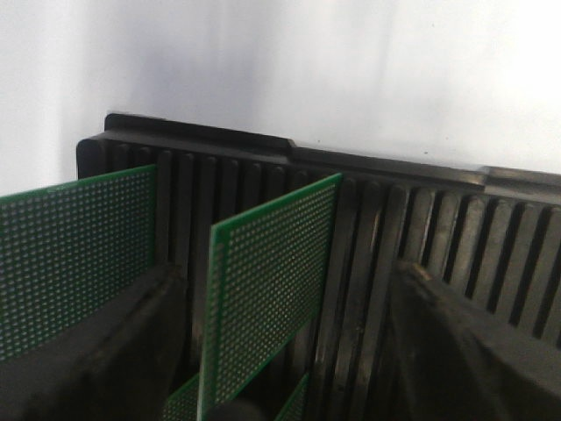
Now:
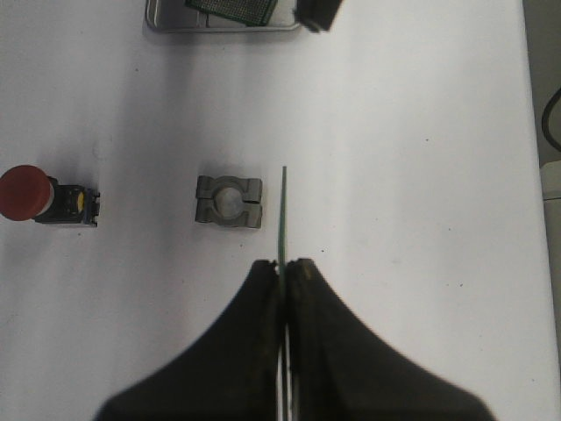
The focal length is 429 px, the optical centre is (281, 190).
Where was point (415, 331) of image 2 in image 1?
out of view
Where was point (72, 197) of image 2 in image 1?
out of view
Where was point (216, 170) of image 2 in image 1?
out of view
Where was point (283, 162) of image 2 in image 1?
out of view
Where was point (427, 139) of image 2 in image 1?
out of view
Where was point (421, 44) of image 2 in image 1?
out of view
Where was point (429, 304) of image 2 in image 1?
out of view
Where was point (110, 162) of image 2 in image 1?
out of view
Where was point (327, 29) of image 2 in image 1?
moved
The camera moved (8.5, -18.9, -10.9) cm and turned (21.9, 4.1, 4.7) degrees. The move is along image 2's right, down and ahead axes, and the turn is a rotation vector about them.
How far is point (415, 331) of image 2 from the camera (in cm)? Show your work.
Same point in image 1: out of view, so can't triangulate
Depth ≈ 31.5 cm
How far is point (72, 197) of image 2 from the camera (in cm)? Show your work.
Same point in image 1: out of view, so can't triangulate
Depth ≈ 32.3 cm
